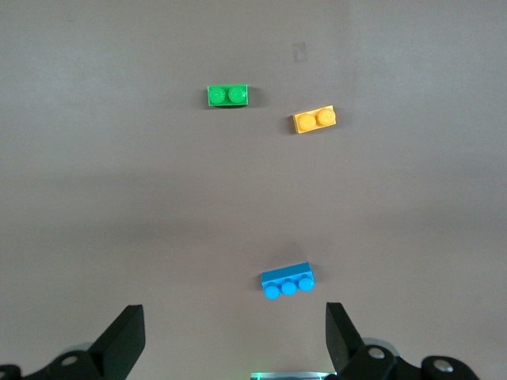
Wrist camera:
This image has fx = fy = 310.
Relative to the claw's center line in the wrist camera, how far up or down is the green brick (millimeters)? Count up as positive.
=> 185
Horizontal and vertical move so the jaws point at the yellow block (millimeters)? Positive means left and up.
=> (-105, 152)
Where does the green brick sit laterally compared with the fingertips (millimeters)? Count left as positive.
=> 41
